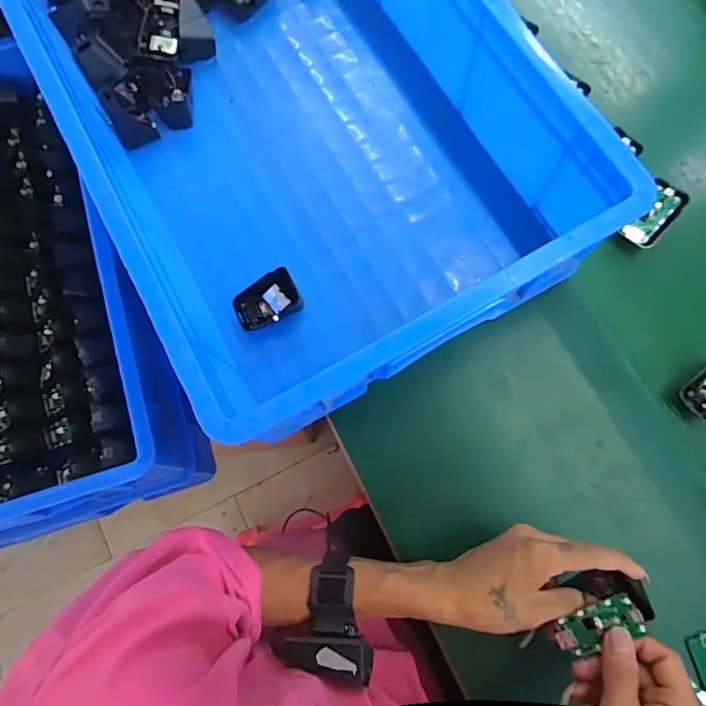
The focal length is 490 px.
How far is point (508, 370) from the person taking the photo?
20.08 inches

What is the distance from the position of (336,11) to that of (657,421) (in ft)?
1.972

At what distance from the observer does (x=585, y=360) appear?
499mm

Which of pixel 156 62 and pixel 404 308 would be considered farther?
pixel 156 62

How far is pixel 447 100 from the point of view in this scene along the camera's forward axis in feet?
1.816

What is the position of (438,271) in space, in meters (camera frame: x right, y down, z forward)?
(0.090, -0.085, 0.513)

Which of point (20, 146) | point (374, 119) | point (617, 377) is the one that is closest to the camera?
point (617, 377)

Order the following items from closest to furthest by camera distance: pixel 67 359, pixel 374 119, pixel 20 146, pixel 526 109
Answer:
pixel 526 109 < pixel 374 119 < pixel 67 359 < pixel 20 146

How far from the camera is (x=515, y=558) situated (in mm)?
376

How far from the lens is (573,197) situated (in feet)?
1.479

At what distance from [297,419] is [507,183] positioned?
0.340 metres

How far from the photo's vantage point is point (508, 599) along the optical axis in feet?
1.216

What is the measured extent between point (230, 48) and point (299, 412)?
46.3cm

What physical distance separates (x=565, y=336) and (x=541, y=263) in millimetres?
166

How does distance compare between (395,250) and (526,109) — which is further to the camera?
(395,250)

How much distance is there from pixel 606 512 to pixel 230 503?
89.6 centimetres

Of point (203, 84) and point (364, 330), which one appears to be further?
point (203, 84)

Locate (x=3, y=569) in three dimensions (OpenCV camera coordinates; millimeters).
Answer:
(-849, 527, 1186)

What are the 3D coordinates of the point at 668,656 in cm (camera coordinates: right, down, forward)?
(23.0, 22.1, 35.5)

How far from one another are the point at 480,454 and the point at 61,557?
1.114 metres

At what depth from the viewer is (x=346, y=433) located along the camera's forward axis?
0.496 metres

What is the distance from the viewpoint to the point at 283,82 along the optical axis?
0.582 m

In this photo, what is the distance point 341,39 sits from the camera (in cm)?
59.1
